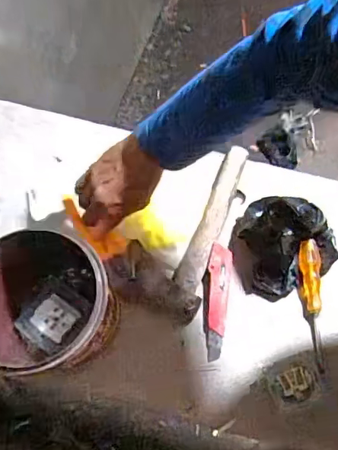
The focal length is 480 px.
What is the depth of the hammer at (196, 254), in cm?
73.3
